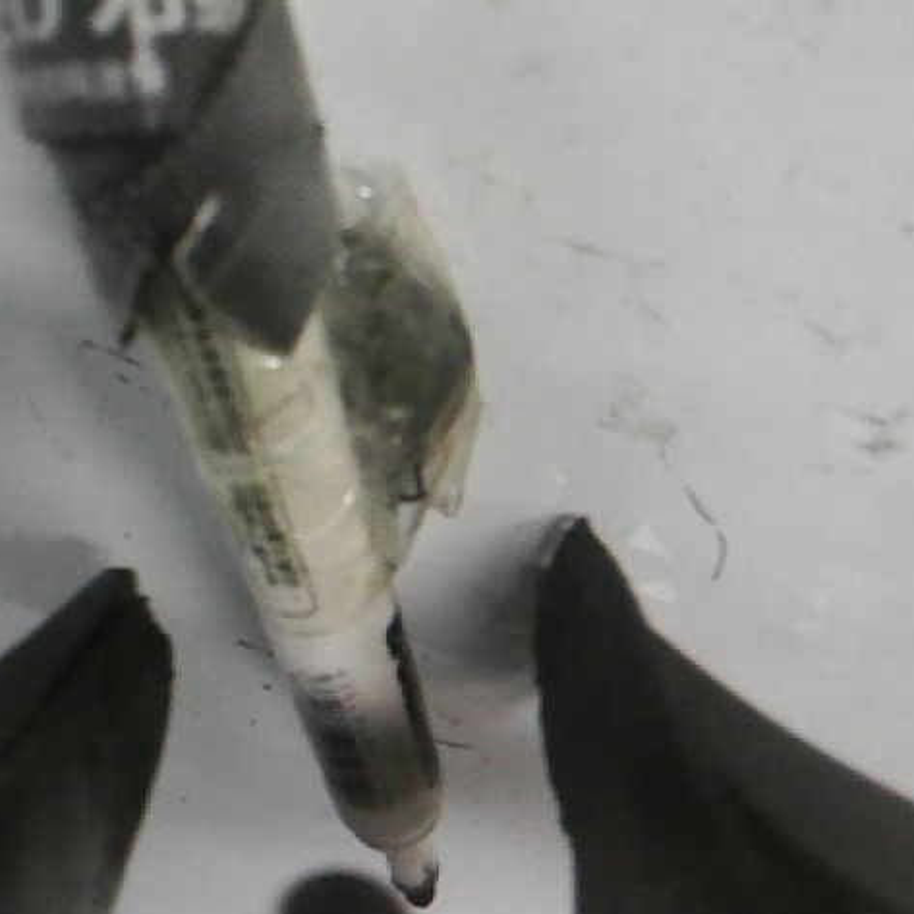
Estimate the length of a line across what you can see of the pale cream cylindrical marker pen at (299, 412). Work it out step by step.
Real size: about 3.1 cm
Opposite edges: (195, 461), (471, 334)
Size in the image = sqrt((471 - 195)^2 + (461 - 334)^2) = 304 px
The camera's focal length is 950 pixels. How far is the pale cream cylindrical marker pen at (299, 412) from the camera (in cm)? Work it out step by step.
Distance = focal length * real size / size in the image = 950 * 3.1 / 304 = 9.7 cm
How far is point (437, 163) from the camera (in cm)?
9.4
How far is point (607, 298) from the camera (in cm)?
9.9
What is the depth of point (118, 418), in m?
0.119
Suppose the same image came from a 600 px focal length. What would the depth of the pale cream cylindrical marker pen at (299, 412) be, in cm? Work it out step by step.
Distance = focal length * real size / size in the image = 600 * 3.1 / 304 = 6.1 cm
